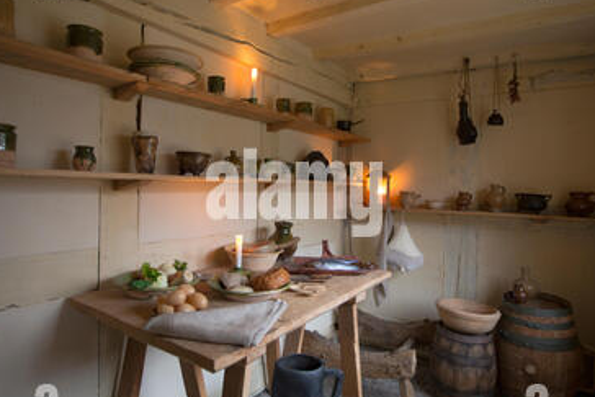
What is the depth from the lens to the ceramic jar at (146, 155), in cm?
156.6
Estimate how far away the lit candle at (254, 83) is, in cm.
210.9
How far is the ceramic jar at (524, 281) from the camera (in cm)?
246.5
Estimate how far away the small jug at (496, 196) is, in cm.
269.1
